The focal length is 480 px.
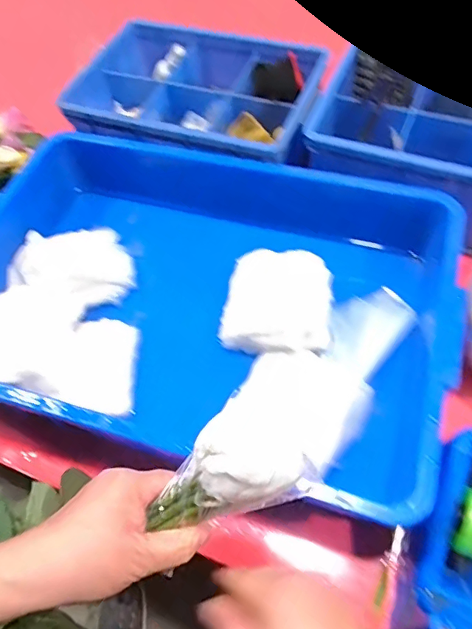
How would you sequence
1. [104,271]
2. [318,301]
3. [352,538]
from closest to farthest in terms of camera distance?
[352,538], [318,301], [104,271]

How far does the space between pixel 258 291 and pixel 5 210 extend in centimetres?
36.1

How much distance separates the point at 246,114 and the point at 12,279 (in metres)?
0.42

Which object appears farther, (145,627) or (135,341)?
(145,627)

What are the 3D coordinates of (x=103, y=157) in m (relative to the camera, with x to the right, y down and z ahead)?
(-0.204, -0.242, 0.746)

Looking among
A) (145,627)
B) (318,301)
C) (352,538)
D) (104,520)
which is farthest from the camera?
(145,627)

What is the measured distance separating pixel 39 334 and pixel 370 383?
41.2 centimetres

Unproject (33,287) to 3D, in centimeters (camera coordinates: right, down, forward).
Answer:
(-26.4, -3.5, 62.9)

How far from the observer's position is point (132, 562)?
298mm

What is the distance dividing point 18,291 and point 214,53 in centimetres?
53.4

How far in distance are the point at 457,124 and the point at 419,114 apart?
51 millimetres

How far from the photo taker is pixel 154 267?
72.0cm

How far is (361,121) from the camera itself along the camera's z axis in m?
0.74

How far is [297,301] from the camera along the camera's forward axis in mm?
597

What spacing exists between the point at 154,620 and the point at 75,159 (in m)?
1.03

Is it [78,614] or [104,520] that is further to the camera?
[78,614]

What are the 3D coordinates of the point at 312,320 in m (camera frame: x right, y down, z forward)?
(0.093, 0.007, 0.590)

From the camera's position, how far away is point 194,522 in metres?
0.31

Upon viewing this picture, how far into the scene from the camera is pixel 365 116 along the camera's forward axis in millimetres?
735

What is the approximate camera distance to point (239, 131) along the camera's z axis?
0.76m

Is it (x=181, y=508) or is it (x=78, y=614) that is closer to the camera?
(x=181, y=508)

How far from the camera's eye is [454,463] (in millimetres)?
451

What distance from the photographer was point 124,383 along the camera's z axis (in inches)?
23.28
